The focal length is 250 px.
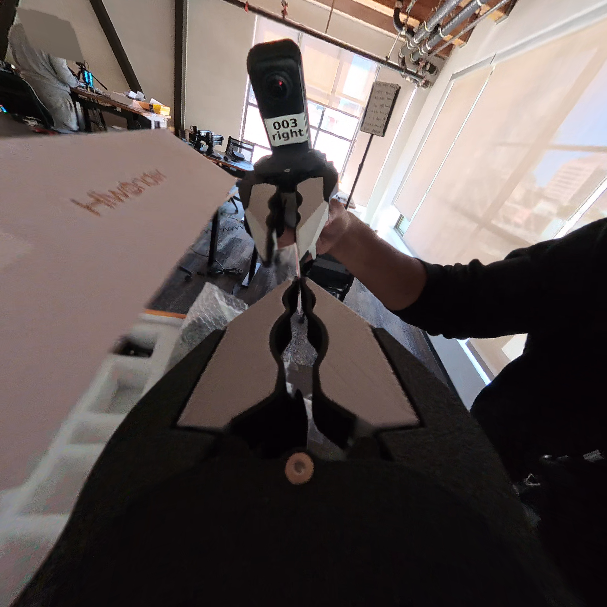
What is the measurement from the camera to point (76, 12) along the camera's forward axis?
14.486 ft

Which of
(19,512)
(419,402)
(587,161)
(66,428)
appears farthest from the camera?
(587,161)

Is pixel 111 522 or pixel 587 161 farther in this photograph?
pixel 587 161

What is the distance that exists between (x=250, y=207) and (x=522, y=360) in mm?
459

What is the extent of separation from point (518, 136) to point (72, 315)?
3.486m

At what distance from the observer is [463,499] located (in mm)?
50

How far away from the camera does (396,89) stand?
1839 mm

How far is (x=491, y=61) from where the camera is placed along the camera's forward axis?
9.966 ft

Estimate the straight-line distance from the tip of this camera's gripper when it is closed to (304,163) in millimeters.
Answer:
156

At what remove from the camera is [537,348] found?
36.4 cm

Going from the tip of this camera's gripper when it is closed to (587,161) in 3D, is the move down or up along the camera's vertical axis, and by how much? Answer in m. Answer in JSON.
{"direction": "up", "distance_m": 0.945}

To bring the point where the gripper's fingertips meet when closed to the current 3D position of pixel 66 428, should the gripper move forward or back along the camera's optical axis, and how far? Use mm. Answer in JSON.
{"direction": "forward", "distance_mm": 109}

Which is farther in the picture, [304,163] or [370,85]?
[370,85]

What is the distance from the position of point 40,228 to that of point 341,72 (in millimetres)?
6351

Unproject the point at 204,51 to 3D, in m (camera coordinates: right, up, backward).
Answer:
(-1.793, 4.576, -4.622)

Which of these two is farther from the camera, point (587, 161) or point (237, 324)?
point (587, 161)

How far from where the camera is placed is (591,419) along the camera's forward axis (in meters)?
0.290

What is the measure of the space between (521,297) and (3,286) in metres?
0.479

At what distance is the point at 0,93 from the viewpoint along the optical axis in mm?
2388

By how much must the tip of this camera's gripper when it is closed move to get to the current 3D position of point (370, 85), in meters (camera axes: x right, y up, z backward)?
(1.269, 4.104, -4.659)

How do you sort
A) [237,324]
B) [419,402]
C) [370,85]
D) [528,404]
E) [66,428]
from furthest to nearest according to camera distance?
1. [370,85]
2. [528,404]
3. [66,428]
4. [237,324]
5. [419,402]

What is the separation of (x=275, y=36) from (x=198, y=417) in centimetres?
644.0

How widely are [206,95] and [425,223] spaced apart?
4.846 metres

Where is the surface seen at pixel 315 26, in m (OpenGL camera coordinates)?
(0.207, 4.702, -4.321)

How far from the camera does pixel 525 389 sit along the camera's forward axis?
0.368 meters

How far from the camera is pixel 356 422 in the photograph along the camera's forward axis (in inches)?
2.59

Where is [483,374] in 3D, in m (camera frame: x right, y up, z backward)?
(1.410, -0.559, -1.998)
